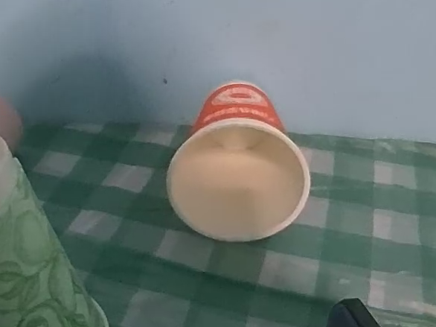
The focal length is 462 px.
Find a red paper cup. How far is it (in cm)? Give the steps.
Position in the image: (239, 176)
Edge pixels: (187, 137), (305, 204)
Apparent span = √((305 - 187)² + (204 - 137)²) = 136 px
Physical span ≈ 8.6 cm
Depth = focal length × physical span / apparent span = 462 × 8.6 / 136 = 29.2 cm
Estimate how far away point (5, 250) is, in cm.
17.1
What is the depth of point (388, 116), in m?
0.349
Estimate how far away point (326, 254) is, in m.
0.284
